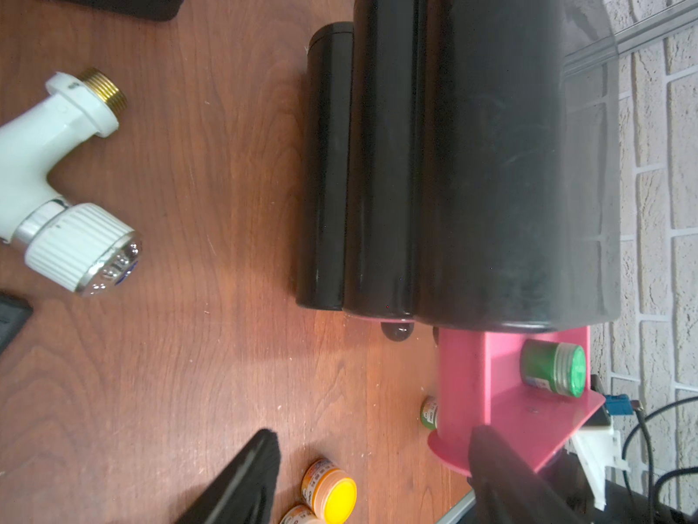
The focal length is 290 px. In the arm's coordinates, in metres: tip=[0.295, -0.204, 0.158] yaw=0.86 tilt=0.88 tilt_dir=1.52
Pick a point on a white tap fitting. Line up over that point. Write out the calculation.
White tap fitting: at (82, 248)
Where the gripper would land: (227, 350)
Error right in the picture: about -0.071 m
Error up in the picture: about 0.061 m
Picture right, in the arm's axes = (cos(yaw), sin(yaw)) = (cos(0.86), sin(0.86)) = (0.652, 0.758)
Picture up, in the arm's axes = (-sin(yaw), cos(yaw)) = (-0.758, 0.652)
Move = error right * picture right + error up * picture up = -0.071 * (0.652, 0.758) + 0.061 * (-0.758, 0.652) = (-0.093, -0.014) m
New position = tip + move = (0.295, -0.204) + (-0.093, -0.014) = (0.202, -0.218) m
Length of the move = sqrt((-0.093)^2 + (-0.014)^2) = 0.094 m
Lined up before the move (within 0.02 m)? 0.094 >= 0.02, so no
